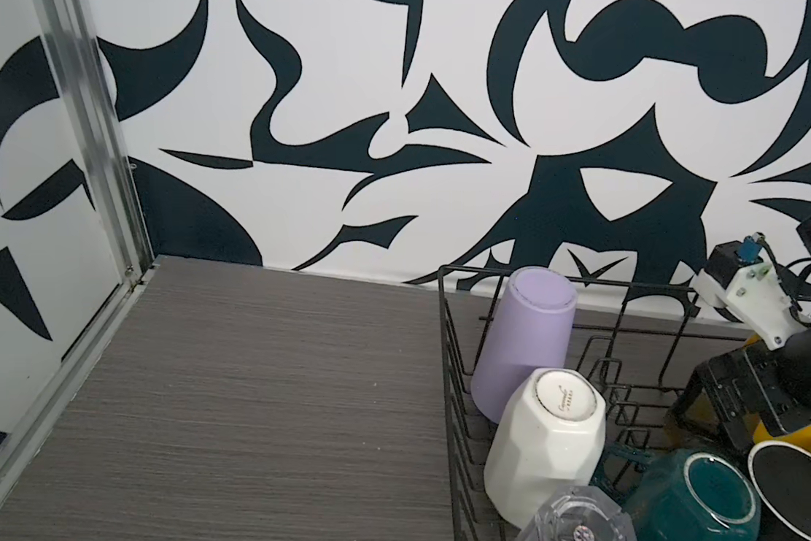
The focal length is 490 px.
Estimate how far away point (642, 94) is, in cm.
54.1
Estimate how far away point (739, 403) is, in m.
0.383
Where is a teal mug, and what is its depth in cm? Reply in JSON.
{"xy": [693, 505], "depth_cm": 30.4}
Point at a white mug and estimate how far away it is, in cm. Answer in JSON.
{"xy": [548, 444], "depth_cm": 33.4}
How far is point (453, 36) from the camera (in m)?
0.498
